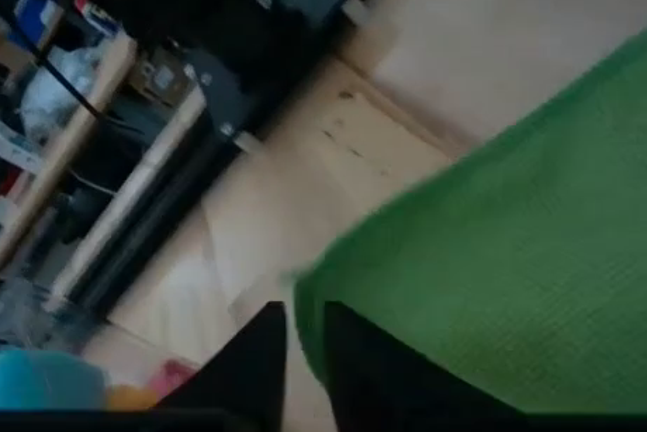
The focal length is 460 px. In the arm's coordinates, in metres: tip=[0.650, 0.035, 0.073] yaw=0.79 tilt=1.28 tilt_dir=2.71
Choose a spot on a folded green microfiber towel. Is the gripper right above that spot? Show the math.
Folded green microfiber towel: at (578, 273)
Going straight down, the gripper lands at: (460, 402)
Gap right in the picture ~ 0.046 m
Gap up in the picture ~ 0.020 m
Picture right, in the arm's axes = (cos(yaw), sin(yaw)) = (cos(0.79), sin(0.79)) = (0.704, 0.710)
Picture up, in the arm's axes = (-sin(yaw), cos(yaw)) = (-0.710, 0.704)
Move = gap right * picture right + gap up * picture up = 0.046 * (0.704, 0.710) + 0.020 * (-0.710, 0.704) = (0.018, 0.047) m
Goal = tip + move = (0.650, 0.035) + (0.018, 0.047) = (0.668, 0.082) m
Distance to move = sqrt(0.018**2 + 0.047**2) = 0.050 m
Lined up (within 0.02 m)? 0.050 >= 0.02, so no
